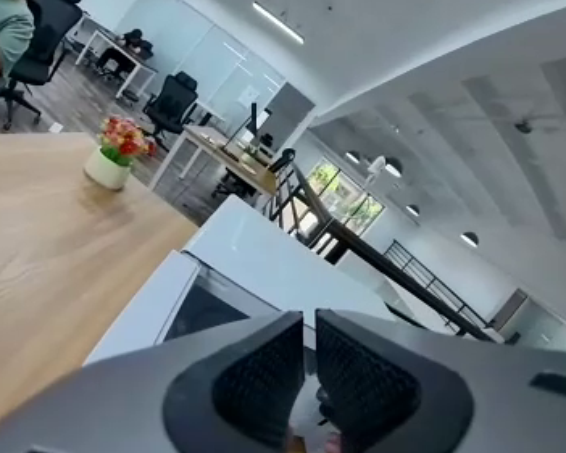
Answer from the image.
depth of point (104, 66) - 3.271 m
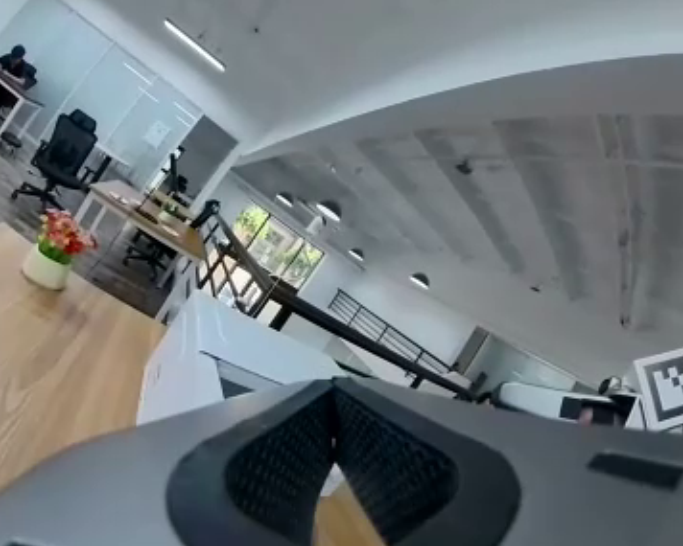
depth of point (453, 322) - 6.554 m
